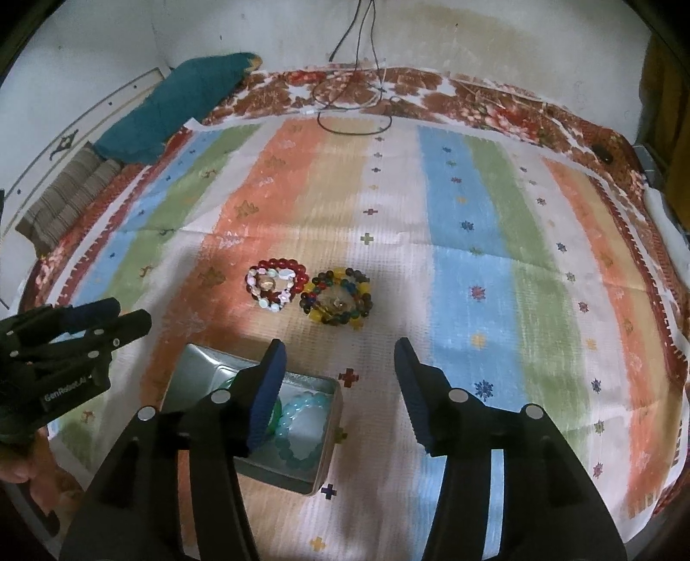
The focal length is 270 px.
### Which object, the spot at column 226, row 156 or the spot at column 262, row 412, has more distance to the camera?
The spot at column 226, row 156

### Please report the distance between the lens and the spot at column 450, row 228.
13.5 in

### Which sits closer to the camera, the spot at column 539, row 108 or the spot at column 302, row 409, in this frame?
The spot at column 302, row 409

### What's the camera's distance to the spot at column 362, row 458?
7.8 in

